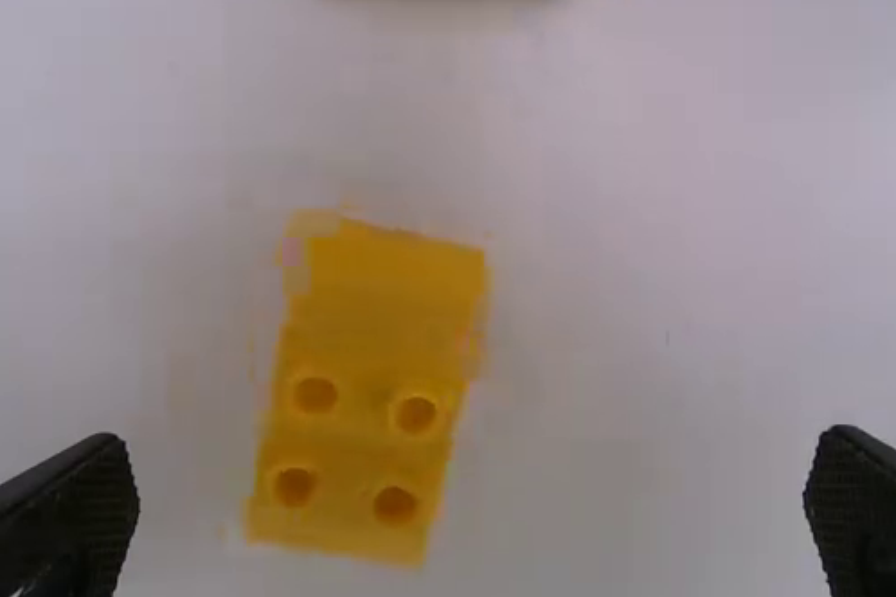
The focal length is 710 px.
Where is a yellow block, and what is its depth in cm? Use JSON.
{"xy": [366, 387], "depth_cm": 10.9}
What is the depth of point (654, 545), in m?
0.144
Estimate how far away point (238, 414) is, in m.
0.131
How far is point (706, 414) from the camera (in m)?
0.139
